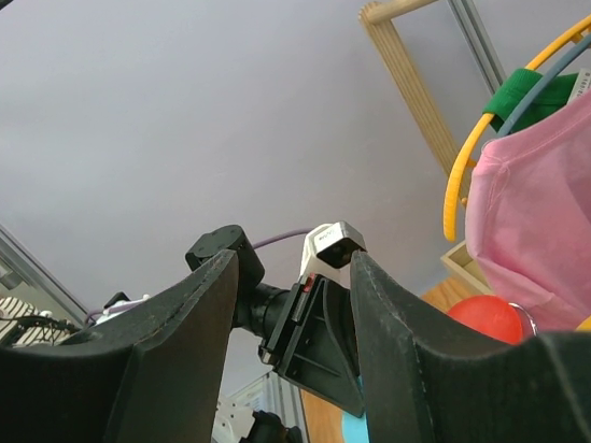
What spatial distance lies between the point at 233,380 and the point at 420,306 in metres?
1.041

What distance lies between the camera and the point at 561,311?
12.49 inches

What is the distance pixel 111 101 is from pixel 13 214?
1.003 feet

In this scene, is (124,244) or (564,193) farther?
(124,244)

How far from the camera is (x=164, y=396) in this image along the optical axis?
79 millimetres

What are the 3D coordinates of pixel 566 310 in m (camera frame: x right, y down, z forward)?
(0.211, 0.069, 0.317)

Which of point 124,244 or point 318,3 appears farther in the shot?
point 124,244

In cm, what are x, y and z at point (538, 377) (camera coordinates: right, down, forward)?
(2.1, 1.3, 3.5)

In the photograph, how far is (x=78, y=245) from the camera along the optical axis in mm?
883

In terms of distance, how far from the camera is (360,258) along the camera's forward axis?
5.32 inches

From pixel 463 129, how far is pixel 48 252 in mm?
919

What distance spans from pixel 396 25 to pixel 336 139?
0.256 m

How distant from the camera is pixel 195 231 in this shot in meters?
0.903

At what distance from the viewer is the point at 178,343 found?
86 millimetres

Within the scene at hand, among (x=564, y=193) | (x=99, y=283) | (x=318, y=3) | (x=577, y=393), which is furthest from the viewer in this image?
(x=99, y=283)

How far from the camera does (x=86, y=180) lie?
0.840 metres

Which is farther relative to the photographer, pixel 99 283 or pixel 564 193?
pixel 99 283

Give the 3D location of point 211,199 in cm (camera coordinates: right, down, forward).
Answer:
(-17.5, -4.7, 88.4)

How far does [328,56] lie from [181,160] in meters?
0.361

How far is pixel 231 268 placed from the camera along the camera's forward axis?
0.140 metres

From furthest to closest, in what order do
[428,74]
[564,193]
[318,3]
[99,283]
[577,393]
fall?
[99,283]
[428,74]
[318,3]
[564,193]
[577,393]

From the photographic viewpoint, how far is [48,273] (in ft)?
2.934

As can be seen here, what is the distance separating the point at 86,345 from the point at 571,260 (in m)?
0.376
